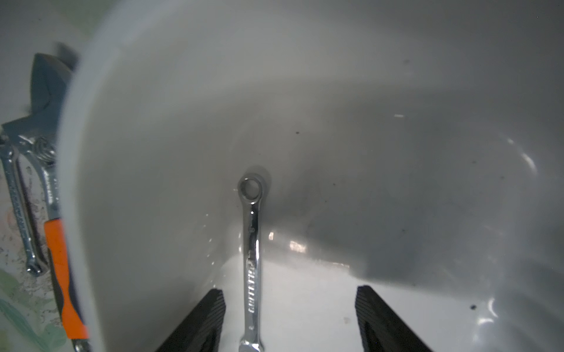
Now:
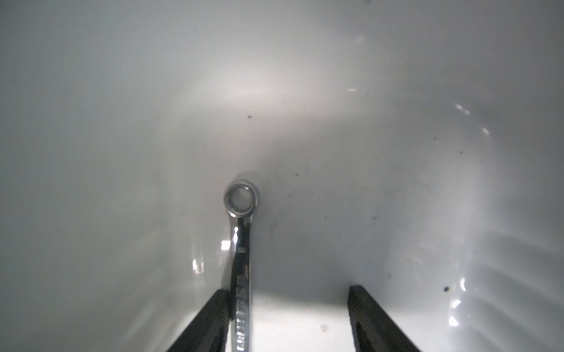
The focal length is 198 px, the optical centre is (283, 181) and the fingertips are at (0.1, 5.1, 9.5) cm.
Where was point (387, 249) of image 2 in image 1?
[414, 260]
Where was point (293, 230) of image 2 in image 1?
[325, 230]
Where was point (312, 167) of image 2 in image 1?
[348, 178]
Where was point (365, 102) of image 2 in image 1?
[406, 125]
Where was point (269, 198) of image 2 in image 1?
[307, 201]
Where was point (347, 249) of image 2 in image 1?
[374, 254]
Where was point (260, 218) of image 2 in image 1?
[298, 217]
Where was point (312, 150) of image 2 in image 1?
[349, 164]
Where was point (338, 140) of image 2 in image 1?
[375, 157]
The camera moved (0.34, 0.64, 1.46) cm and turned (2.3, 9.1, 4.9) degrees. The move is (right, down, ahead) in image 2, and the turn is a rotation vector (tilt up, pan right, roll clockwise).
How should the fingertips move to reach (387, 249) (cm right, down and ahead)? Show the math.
Same point in image 1: (414, 260)
Lens distortion: small
Corrected for the turn = (414, 260) rotated by (-2.3, -9.1, -4.9) degrees = (380, 253)
Parallax in x = 380 - 387 = -7 px, too small to triangulate
Depth ≈ 9.4 cm
Right of the camera ≈ 4.9 cm
Down from the camera ≈ 3.0 cm
From the fingertips = (right, down, depth) - fingertips = (4.9, 3.0, 9.4) - (0.1, 5.1, 9.5) = (4.8, -2.1, -0.1) cm
Between the fingers? no
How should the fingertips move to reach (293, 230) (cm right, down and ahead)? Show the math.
Same point in image 1: (325, 230)
Lens distortion: small
Corrected for the turn = (325, 230) rotated by (-2.3, -9.1, -4.9) degrees = (298, 235)
Parallax in x = 298 - 293 = 5 px, too small to triangulate
Depth ≈ 9.0 cm
Right of the camera = (x - centre x) · depth / focal length = (293 - 283) · 9.0 / 198 = 0.5 cm
Down from the camera = (y - centre y) · depth / focal length = (230 - 181) · 9.0 / 198 = 2.2 cm
From the fingertips = (right, down, depth) - fingertips = (0.5, 2.2, 9.0) - (0.1, 5.1, 9.5) = (0.4, -2.9, -0.5) cm
Between the fingers? no
